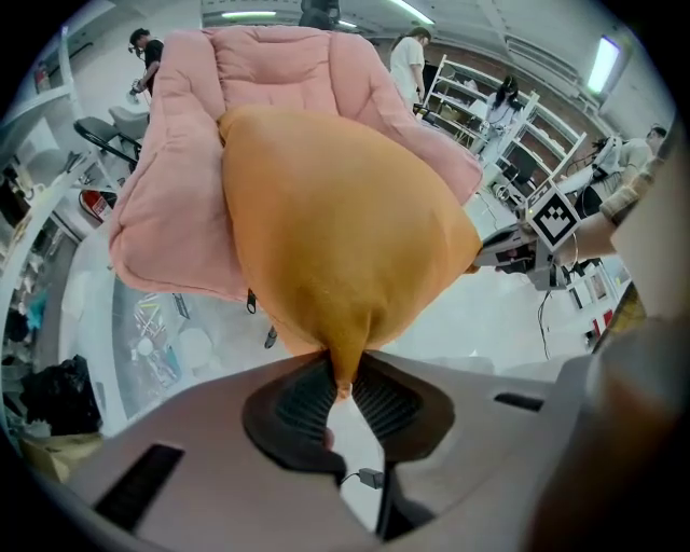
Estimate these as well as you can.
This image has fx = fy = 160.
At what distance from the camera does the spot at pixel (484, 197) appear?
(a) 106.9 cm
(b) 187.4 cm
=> b
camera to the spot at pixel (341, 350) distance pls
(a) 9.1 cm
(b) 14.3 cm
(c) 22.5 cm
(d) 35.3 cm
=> a
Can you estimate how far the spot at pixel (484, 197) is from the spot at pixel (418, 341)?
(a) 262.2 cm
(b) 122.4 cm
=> a
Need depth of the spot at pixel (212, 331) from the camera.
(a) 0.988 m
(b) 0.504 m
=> b
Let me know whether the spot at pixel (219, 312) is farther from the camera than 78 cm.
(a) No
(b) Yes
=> a
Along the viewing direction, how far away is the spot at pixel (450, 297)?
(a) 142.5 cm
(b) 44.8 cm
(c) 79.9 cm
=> c
